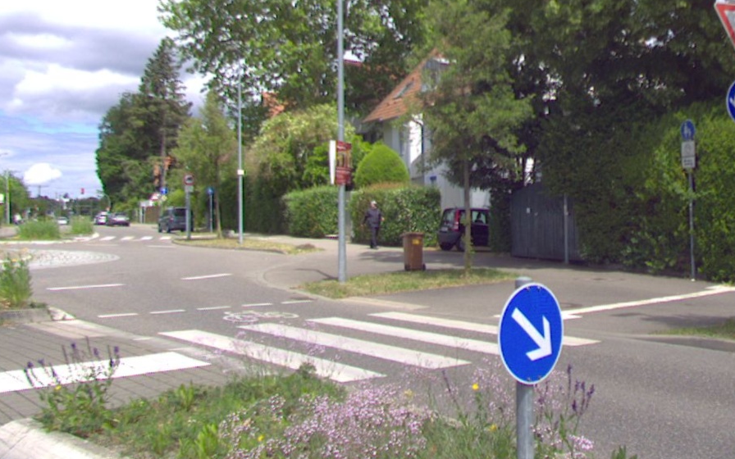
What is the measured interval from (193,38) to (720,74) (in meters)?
39.2

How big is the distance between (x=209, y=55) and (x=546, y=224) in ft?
123

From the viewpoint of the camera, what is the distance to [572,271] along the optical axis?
19032 mm

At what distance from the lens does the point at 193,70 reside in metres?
53.7

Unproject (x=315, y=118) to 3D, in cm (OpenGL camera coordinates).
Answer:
(-262, 575, -4403)

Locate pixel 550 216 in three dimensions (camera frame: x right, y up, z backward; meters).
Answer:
(4.87, 0.31, -21.29)

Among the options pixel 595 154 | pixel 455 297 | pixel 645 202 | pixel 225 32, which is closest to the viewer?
pixel 455 297

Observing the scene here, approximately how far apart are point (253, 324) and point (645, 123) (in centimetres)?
1102

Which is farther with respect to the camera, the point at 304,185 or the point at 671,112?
the point at 304,185

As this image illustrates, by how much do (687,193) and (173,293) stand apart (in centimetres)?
1004

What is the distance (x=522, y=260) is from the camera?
74.9ft

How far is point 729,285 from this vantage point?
14.6 metres

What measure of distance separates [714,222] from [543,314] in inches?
234

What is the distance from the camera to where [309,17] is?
159 feet

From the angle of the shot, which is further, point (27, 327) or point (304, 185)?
point (304, 185)

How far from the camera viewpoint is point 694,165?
1589 cm

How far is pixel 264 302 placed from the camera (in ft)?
46.3

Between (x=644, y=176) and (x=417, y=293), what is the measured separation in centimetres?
593

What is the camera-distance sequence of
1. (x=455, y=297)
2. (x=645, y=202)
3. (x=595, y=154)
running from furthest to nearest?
(x=595, y=154), (x=645, y=202), (x=455, y=297)

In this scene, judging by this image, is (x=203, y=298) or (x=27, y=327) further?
(x=203, y=298)

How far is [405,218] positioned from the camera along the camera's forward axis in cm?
2975

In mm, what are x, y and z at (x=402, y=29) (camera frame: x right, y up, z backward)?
(2219, 11849, -49746)

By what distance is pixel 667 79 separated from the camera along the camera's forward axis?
17.7 metres
